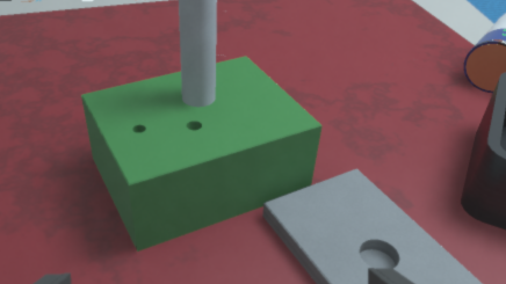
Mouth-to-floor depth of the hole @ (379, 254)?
0.6 cm
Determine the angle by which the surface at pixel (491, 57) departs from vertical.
0 deg
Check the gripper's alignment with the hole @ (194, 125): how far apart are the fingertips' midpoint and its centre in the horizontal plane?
8.5 cm
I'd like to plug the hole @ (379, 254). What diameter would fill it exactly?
1.6 cm
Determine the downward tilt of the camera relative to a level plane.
38 deg
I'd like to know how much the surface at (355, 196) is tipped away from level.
0 deg
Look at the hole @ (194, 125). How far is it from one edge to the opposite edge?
0.7 cm
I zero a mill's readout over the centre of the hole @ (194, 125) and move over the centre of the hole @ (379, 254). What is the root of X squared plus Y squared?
8.7 cm
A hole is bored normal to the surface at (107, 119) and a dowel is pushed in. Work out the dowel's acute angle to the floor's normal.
0 deg
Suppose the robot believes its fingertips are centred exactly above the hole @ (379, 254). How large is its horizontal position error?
7.6 cm
